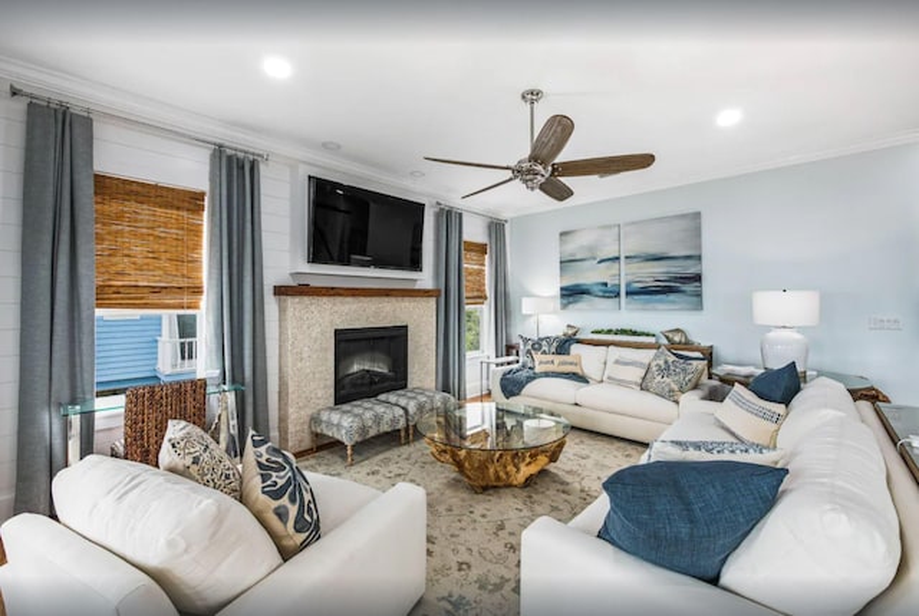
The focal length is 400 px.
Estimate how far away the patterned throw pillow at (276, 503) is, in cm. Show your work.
Opposite edges: (248, 433), (319, 539)
Actual span ≈ 37.2 cm
Apparent span = √((319 - 248)² + (539 - 433)²) = 128 px
Distance = focal length × actual span / apparent span = 400 × 37.2 / 128 = 116.3 cm
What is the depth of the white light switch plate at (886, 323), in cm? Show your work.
Opposite edges: (867, 323), (901, 324)
Actual span ≈ 27.9 cm
Apparent span = √((901 - 867)² + (324 - 323)²) = 34 px
Distance = focal length × actual span / apparent span = 400 × 27.9 / 34 = 328.2 cm
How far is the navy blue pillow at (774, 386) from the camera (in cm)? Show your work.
Opposite edges: (747, 386), (801, 386)
Actual span ≈ 31.9 cm
Apparent span = 801 - 747 = 54 px
Distance = focal length × actual span / apparent span = 400 × 31.9 / 54 = 236.3 cm
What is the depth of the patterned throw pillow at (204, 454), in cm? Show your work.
Opposite edges: (160, 445), (241, 478)
Actual span ≈ 27.5 cm
Apparent span = √((241 - 160)² + (478 - 445)²) = 87 px
Distance = focal length × actual span / apparent span = 400 × 27.5 / 87 = 126.4 cm
